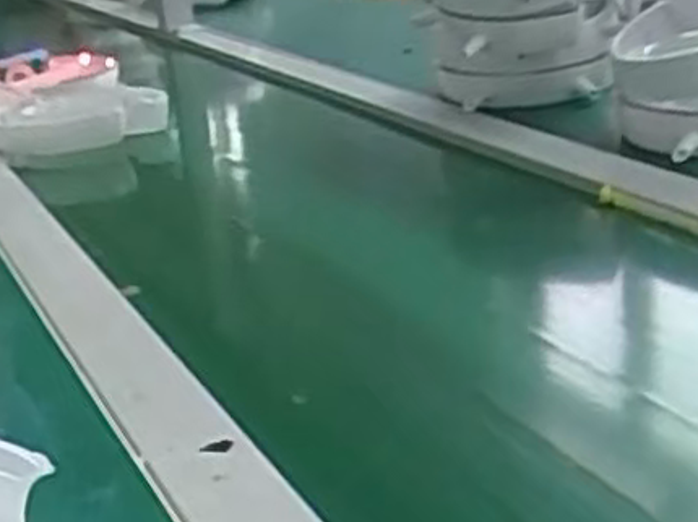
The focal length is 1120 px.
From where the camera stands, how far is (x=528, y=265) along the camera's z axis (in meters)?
0.980

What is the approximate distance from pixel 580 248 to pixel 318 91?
1.055 feet

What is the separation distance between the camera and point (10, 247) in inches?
27.68

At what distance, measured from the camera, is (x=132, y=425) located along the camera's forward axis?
1.505 ft

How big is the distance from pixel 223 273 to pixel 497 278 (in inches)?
12.97

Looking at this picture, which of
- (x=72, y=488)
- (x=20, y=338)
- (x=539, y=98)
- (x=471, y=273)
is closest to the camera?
(x=72, y=488)

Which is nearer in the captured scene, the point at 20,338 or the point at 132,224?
the point at 20,338

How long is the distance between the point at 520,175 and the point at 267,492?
523 mm

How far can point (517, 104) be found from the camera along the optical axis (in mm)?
930

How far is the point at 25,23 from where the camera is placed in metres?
2.374

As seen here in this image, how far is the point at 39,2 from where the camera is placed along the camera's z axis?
229.2 centimetres

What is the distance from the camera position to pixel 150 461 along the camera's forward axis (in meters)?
0.433

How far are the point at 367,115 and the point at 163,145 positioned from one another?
0.185 metres

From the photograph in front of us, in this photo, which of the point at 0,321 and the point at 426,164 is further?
the point at 426,164

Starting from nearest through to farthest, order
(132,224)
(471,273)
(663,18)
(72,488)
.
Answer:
(72,488), (663,18), (471,273), (132,224)

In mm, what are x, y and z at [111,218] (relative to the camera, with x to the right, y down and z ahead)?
(-251, -45, 1180)

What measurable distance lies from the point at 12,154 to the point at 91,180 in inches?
2.97

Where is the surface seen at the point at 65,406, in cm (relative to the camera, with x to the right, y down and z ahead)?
(-12.2, 6.2, 47.9)

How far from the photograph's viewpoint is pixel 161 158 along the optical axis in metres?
1.018

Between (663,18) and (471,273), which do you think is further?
(471,273)

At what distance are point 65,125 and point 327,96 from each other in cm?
26.4

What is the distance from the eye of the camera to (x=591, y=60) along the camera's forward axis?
88.8 cm

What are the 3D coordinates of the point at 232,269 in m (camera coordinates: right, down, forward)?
(-0.127, 0.010, 1.220)
